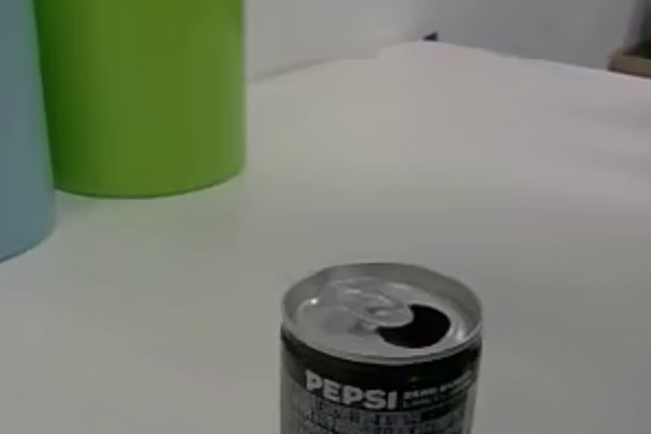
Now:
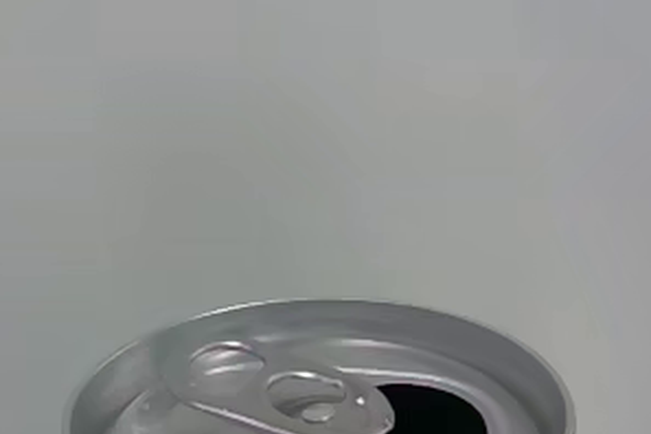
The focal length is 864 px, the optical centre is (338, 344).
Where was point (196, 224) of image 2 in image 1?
out of view
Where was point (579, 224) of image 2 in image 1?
out of view
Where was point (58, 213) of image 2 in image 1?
out of view
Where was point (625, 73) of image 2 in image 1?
out of view
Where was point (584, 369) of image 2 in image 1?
out of view
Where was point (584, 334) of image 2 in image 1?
out of view
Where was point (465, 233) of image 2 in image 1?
out of view
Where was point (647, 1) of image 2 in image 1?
out of view
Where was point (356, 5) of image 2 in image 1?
out of view
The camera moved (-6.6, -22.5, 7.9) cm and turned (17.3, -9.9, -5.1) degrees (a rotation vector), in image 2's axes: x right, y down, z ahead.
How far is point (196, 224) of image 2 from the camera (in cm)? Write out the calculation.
Match in image 1: out of view, so can't triangulate
Depth ≈ 49.5 cm
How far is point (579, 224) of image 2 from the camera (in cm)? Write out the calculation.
Match in image 1: out of view, so can't triangulate
Depth ≈ 74.7 cm
